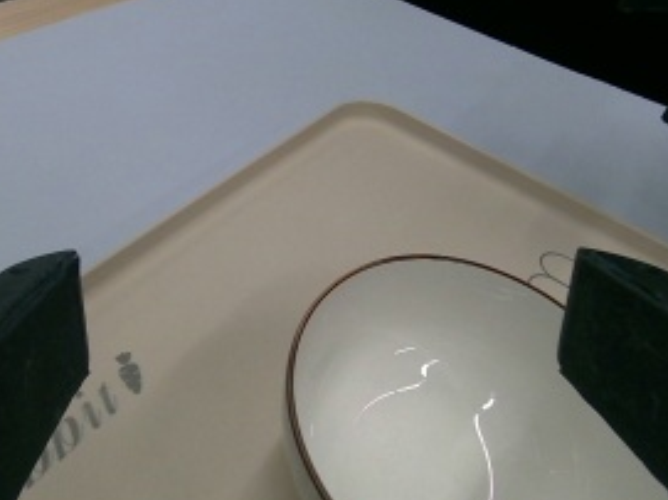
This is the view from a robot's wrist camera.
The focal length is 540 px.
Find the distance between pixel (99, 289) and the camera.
23.7 centimetres.
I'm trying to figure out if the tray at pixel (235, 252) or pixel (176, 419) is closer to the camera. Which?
Pixel (176, 419).
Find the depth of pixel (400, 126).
37.4 centimetres.
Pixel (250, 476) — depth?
20.0 centimetres.
